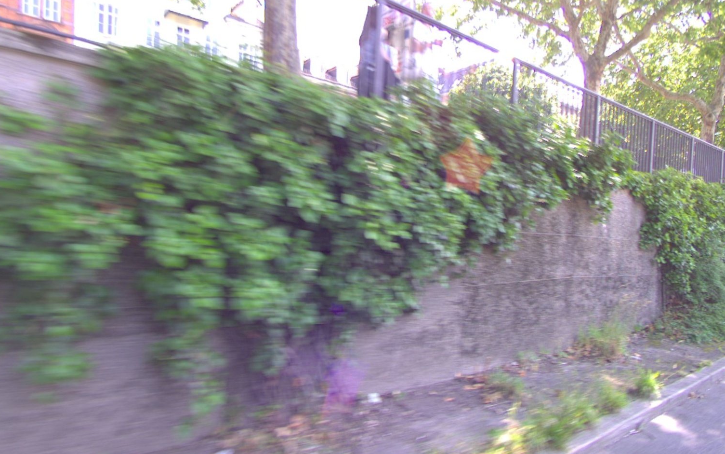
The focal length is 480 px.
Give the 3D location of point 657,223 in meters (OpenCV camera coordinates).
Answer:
(4.45, -0.05, 7.16)

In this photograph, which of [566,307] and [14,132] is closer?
[14,132]

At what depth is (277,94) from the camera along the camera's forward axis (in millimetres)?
2686

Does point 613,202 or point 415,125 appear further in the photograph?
point 613,202

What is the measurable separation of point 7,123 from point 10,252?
26.6 inches

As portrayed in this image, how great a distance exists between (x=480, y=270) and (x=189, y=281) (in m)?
3.00

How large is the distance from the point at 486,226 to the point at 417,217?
3.02 ft

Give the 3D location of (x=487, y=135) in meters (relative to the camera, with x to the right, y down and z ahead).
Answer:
(1.09, -0.77, 4.19)

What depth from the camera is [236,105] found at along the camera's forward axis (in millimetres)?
2649

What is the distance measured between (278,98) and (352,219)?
825 millimetres

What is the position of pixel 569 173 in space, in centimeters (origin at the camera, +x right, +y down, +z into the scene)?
(221, -55, 509)

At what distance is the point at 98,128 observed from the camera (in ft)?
8.09

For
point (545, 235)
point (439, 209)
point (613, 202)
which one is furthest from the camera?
point (613, 202)

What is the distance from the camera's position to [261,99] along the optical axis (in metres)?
2.69

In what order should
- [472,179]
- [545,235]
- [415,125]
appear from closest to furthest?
[415,125] → [472,179] → [545,235]

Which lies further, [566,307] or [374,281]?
[566,307]

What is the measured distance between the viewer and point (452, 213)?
364cm

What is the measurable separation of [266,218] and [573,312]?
439cm

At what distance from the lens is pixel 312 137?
10.1 feet

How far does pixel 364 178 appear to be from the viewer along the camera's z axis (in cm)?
310

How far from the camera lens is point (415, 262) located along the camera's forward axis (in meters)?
3.31

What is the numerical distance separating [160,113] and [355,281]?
4.95ft

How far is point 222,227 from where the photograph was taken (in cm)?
257
